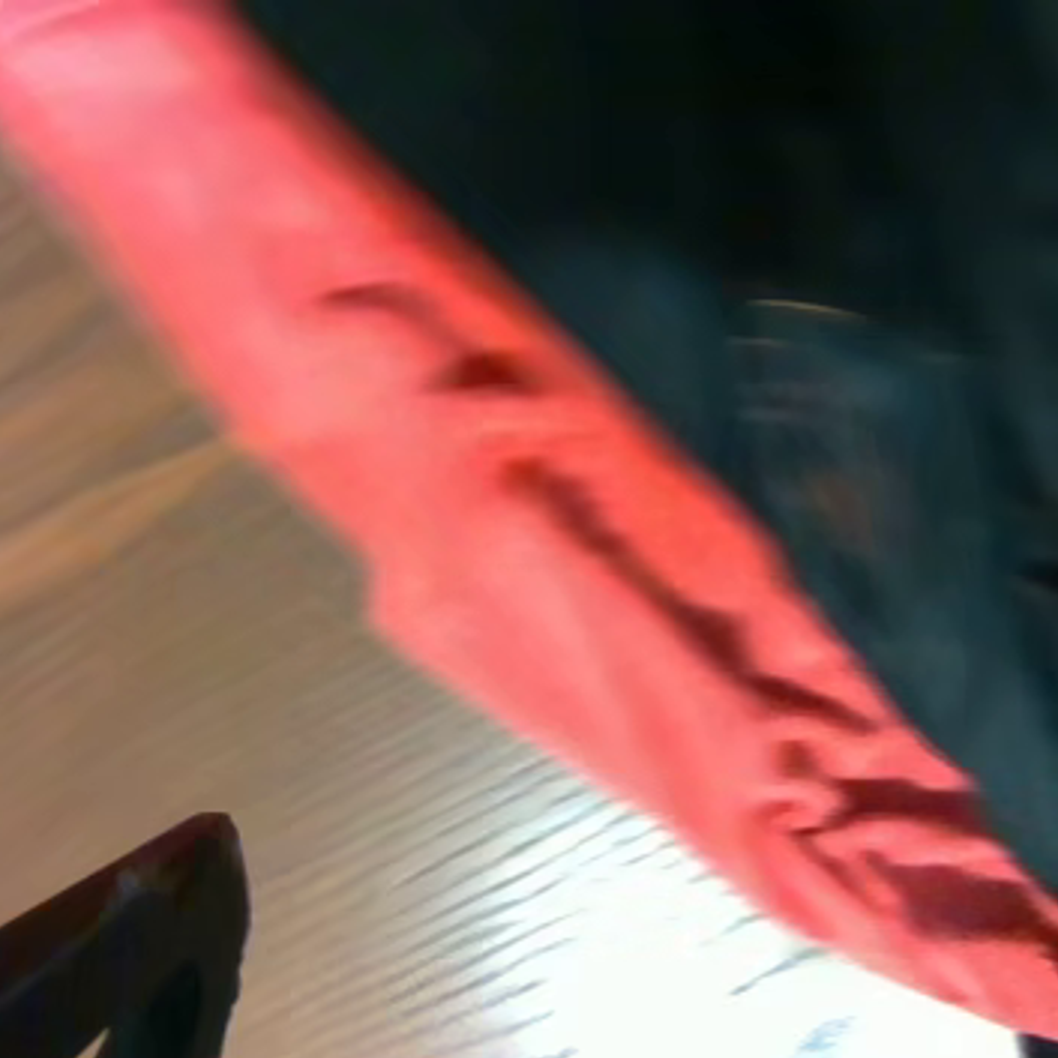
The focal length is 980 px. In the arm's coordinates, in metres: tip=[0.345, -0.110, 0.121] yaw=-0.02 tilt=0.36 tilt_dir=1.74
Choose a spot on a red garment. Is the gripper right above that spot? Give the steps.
Red garment: at (585, 588)
Spot straight below the gripper: (704, 651)
Gap right in the image ≈ -0.026 m
Gap up in the image ≈ 0.013 m
Image right, in the arm's axes = (cos(yaw), sin(yaw)) = (cos(-0.02), sin(-0.02)) = (1.000, -0.020)
Image up, in the arm's axes = (-sin(yaw), cos(yaw)) = (0.020, 1.000)
Move = gap right * image right + gap up * image up = -0.026 * (1.000, -0.020) + 0.013 * (0.020, 1.000) = (-0.026, 0.014) m
Goal = tip + move = (0.345, -0.110) + (-0.026, 0.014) = (0.319, -0.096) m
Distance to move = sqrt((-0.026)^2 + 0.014^2) = 0.030 m
Lined up (within 0.02 m)? 0.030 >= 0.02, so no
